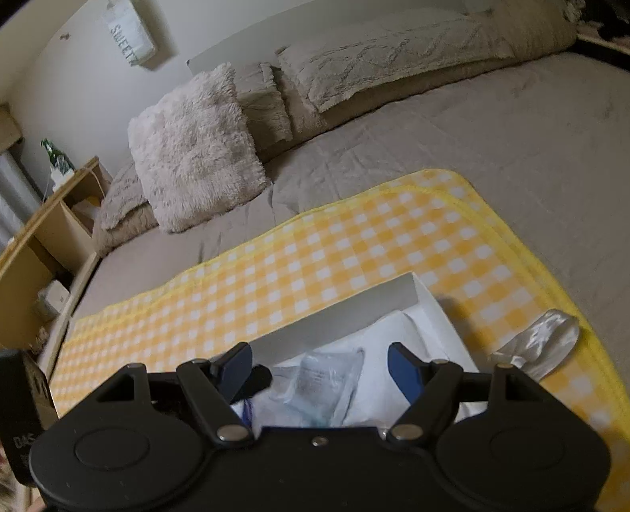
- From where this photo was taken, how far away is pixel (185,327)?
- 45.8 cm
- From where this photo was taken, how far away is pixel (184,173)?
- 65.3 cm
- From where this photo was taken, how far away is pixel (377,400)?
- 24.9 cm
- From where this photo was taken, how far away is pixel (349,25)?
- 84.4 cm
- From where this photo was taken, how far away is pixel (380,115)?
- 73.3 cm
- From where this photo was taken, how far away is pixel (159,284)?
- 59.9 cm
